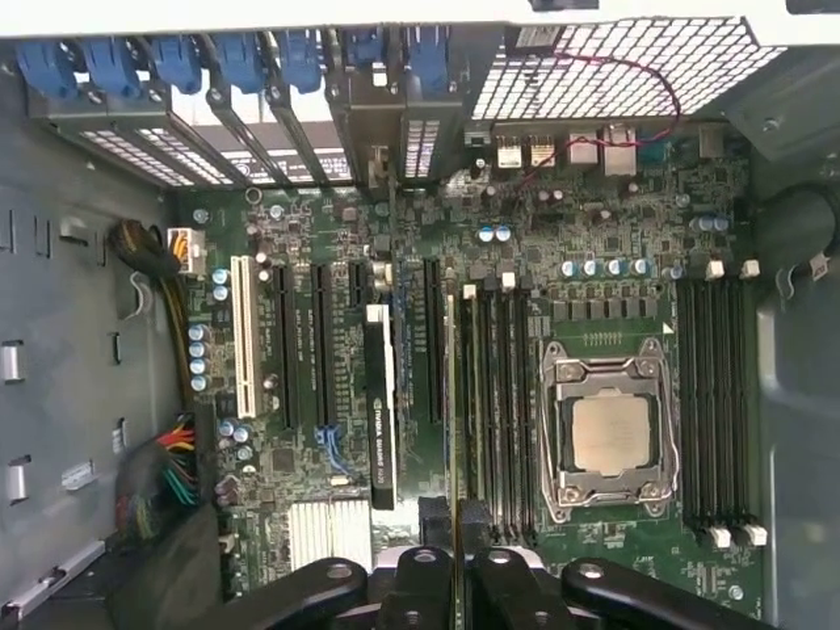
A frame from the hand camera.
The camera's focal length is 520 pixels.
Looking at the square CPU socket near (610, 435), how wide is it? Looks like 45 mm.
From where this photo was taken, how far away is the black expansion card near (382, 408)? 221 mm or so.
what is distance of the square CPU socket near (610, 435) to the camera Roughly 288 mm.
